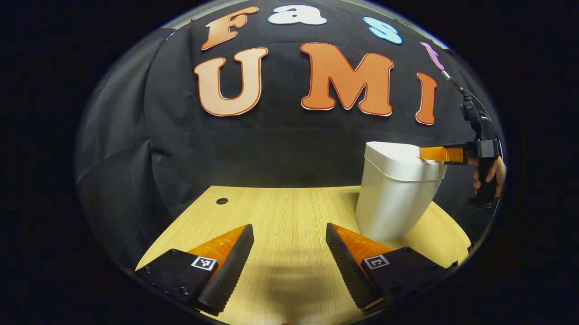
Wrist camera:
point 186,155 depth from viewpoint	50 cm.
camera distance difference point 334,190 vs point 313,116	15 cm.
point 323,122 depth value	45 cm.
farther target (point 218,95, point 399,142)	Point 399,142.
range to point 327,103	42 cm.
